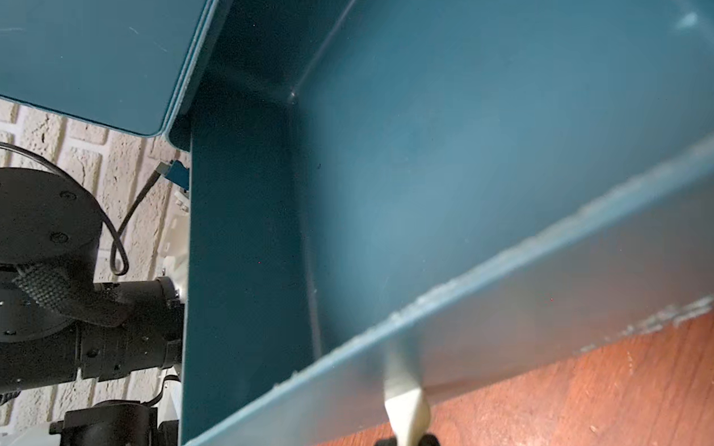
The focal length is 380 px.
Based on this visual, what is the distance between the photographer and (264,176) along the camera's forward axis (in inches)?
8.63

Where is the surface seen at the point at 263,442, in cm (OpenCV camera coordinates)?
(-2.7, 6.2, 11.7)

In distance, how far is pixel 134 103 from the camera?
19.2 centimetres

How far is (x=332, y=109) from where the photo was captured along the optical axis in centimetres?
21.8

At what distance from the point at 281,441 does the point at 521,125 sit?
0.419ft

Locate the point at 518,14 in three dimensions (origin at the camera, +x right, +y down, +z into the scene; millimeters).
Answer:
(61, -73, 140)

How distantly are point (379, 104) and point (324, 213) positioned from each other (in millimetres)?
59

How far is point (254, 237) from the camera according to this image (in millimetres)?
200

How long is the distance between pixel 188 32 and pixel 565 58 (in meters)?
0.146

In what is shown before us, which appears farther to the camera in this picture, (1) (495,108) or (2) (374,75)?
(2) (374,75)

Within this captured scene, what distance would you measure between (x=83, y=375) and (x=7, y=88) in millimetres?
177

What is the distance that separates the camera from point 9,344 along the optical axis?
23.5 centimetres

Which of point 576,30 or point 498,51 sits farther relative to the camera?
point 498,51

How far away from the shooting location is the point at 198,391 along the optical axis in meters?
0.160

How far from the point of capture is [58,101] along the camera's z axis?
0.605 feet

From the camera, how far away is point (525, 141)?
132 millimetres

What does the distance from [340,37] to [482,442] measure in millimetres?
217

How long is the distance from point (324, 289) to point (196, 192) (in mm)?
74

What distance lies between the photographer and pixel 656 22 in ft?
0.354

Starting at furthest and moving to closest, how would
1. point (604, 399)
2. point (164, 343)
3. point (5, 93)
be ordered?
point (164, 343), point (5, 93), point (604, 399)

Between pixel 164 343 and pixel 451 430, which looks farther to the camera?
pixel 164 343

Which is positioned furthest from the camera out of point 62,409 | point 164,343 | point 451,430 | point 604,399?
point 62,409

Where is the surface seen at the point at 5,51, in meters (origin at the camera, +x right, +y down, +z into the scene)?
(-0.128, -0.059, 0.167)
